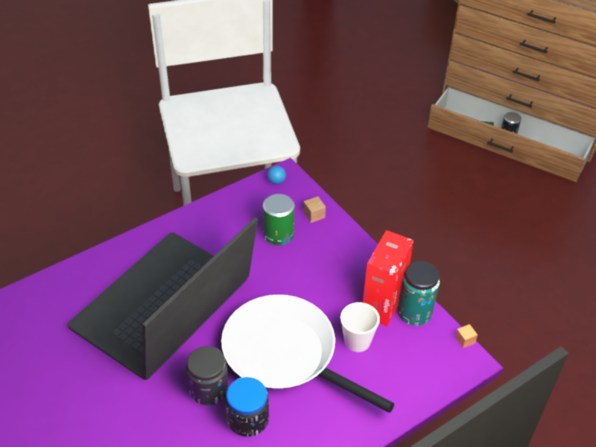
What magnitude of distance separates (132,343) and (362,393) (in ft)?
1.669

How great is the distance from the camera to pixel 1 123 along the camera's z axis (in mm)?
3674

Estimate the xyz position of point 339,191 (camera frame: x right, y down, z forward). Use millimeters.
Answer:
(168, -132, 3419)

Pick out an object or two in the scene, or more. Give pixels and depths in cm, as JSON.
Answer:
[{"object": "box", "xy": [387, 275], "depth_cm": 174.8}, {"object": "jar", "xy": [207, 375], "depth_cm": 164.8}]

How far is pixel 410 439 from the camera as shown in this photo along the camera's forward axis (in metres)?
2.655

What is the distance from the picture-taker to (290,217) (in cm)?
197.0

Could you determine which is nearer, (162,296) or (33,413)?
(33,413)

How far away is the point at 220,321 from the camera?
6.128ft

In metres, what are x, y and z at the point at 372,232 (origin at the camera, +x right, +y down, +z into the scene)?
(0.288, 0.036, 3.263)

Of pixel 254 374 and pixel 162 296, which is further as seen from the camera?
pixel 162 296

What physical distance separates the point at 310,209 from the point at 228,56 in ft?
3.758

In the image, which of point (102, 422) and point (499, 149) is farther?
point (499, 149)

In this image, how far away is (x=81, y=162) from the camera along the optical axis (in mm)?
3512

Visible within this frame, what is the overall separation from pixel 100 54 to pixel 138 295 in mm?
2424

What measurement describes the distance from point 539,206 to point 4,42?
2.633m

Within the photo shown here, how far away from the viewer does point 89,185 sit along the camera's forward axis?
341.5 cm

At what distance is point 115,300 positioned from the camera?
1.888 metres

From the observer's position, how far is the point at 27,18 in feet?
13.882
